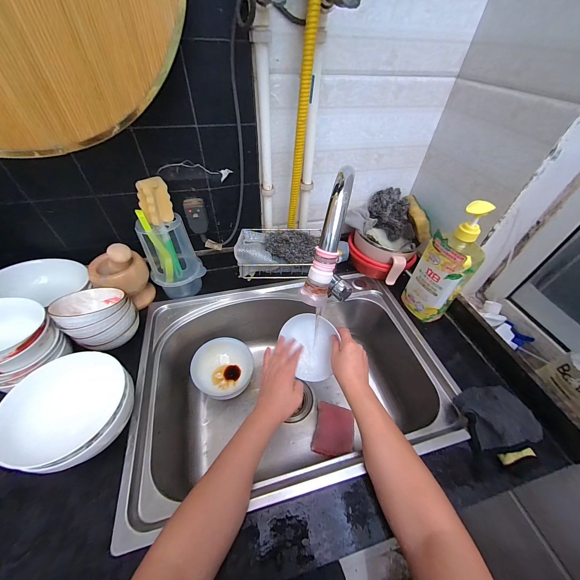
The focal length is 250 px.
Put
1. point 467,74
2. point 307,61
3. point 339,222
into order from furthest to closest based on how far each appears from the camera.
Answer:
1. point 467,74
2. point 307,61
3. point 339,222

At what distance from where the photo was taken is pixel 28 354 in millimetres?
389

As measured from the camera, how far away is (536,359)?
0.514 metres

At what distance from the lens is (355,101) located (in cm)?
49.1

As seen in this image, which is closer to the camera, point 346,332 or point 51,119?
point 51,119

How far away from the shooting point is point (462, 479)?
383 millimetres

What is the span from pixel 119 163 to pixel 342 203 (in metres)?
0.480

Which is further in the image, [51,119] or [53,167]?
[53,167]

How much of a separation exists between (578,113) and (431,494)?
0.550 meters

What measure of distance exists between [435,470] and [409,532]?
11.5cm

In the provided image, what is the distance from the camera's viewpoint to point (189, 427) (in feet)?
1.821

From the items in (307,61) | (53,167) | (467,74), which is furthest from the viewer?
(467,74)

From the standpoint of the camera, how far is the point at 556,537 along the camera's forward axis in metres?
0.464

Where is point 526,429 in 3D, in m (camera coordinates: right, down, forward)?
(0.391, 0.230, 0.413)

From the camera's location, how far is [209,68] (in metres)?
0.403

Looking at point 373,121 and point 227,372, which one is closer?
point 373,121

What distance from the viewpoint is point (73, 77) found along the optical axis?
29.5 centimetres

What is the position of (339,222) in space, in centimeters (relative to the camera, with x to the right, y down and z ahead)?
(5.8, -7.9, 29.4)

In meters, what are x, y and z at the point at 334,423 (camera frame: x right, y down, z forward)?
(0.104, 0.312, 0.585)

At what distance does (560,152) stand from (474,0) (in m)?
0.302

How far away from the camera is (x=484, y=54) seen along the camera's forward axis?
44.4cm

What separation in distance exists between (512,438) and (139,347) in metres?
0.670

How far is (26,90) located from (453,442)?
754 millimetres
